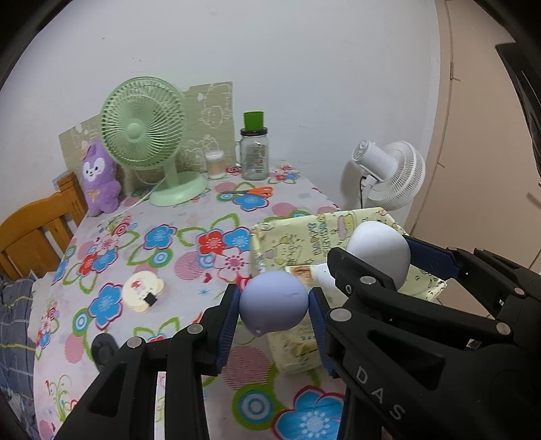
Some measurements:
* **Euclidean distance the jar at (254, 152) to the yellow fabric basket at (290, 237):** 33.5 centimetres
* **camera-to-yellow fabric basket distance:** 26.1 centimetres
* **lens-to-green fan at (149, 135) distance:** 32.2 centimetres
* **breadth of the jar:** 7.4 centimetres
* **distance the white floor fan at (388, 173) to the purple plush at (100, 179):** 92.0 centimetres
